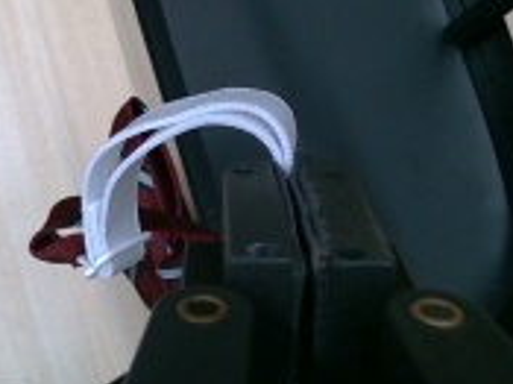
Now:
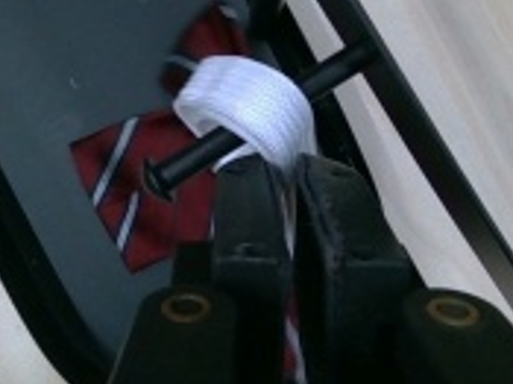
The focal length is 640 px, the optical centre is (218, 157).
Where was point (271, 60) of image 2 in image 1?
[459, 65]
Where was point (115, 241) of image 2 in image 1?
hidden
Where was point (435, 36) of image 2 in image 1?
out of view
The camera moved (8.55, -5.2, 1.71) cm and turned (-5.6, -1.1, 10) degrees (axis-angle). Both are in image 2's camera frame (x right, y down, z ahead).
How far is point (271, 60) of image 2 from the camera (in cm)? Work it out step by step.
Match in image 1: (459, 65)
Lens distortion: small
With the camera's turn undone = (459, 65) rotated by (5.6, 1.1, -10) degrees = (453, -44)
Disparity in x = 453 - 271 = 182 px
Pixels from centre = 453 - 218 = 235 px
Depth = (focal length * move right - pixels from centre * move ahead) / disparity = (640 * 8.55 - 235 * 1.71) / 182 = (5472 - 401.85) / 182 = 5070.15 / 182 = 27.9 cm
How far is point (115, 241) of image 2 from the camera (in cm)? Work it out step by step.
Match in image 1: hidden, so can't triangulate
Depth by eye ≈ 28.4 cm
